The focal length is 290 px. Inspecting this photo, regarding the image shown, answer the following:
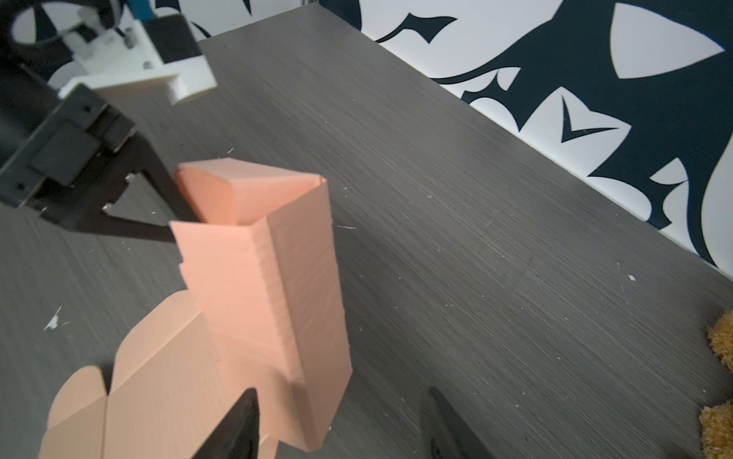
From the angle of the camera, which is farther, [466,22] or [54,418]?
[466,22]

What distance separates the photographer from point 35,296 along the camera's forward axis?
239 millimetres

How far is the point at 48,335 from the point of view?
22.6cm

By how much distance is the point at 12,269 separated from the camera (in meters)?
0.25

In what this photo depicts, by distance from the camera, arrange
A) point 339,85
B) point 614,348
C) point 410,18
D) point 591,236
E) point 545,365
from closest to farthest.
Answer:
1. point 545,365
2. point 614,348
3. point 591,236
4. point 339,85
5. point 410,18

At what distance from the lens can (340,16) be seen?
0.64 metres

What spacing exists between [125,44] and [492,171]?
1.405ft

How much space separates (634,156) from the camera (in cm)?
44.5

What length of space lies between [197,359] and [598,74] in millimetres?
587

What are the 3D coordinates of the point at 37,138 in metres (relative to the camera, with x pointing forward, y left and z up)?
(0.124, 0.158, 0.041)

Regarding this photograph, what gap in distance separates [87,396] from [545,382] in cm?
41.0

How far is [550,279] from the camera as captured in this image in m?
0.36

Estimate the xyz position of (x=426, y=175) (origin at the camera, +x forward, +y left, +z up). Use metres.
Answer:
(0.410, -0.080, 0.070)

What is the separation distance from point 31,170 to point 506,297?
391 millimetres

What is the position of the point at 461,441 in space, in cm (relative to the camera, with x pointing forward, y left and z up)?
(6.9, -2.2, -4.8)

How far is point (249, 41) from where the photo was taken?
510 mm

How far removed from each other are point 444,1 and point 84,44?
519 millimetres

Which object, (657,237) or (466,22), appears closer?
(657,237)

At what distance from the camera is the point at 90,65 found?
0.16m

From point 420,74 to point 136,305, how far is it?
546 mm

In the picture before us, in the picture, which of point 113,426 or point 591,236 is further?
point 591,236

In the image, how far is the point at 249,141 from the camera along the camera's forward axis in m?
0.39

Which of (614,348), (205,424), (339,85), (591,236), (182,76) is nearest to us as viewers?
(182,76)
